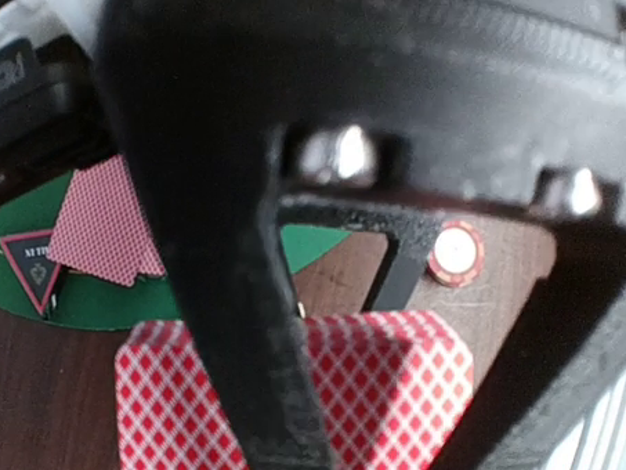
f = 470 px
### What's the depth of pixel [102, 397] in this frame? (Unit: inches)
10.4 inches

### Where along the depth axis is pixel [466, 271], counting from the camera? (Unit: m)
0.276 metres

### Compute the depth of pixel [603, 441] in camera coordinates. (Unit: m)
0.280 metres

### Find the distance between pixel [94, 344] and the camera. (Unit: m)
0.268 metres

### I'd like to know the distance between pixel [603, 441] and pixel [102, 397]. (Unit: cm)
36.0 centimetres

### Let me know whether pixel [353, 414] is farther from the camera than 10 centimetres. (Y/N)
N

